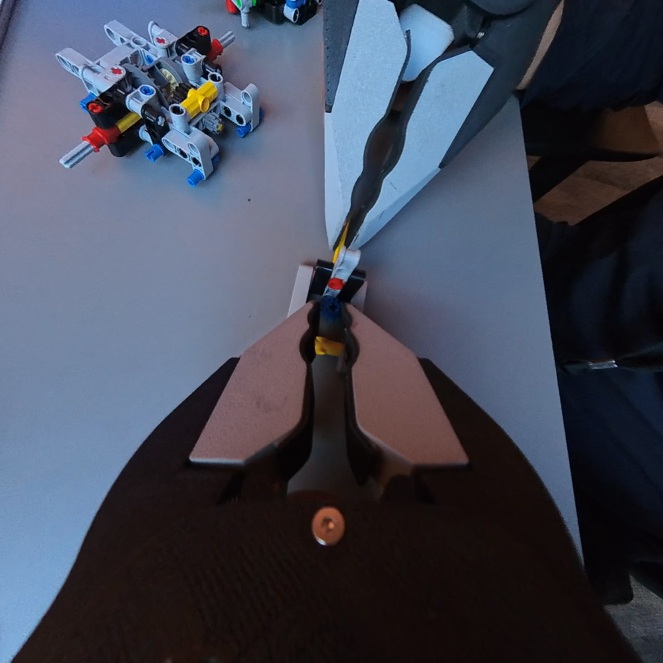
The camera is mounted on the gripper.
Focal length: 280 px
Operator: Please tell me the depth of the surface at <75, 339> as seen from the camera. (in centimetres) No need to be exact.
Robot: The depth is 13 centimetres.
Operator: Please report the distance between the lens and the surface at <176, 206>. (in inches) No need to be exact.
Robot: It's about 6 inches away.
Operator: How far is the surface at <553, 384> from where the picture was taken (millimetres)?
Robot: Looks like 179 millimetres.
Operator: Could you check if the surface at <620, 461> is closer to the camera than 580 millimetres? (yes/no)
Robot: yes
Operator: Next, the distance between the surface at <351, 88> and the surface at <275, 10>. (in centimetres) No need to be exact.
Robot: The distance is about 14 centimetres.
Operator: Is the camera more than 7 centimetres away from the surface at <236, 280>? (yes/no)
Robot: yes
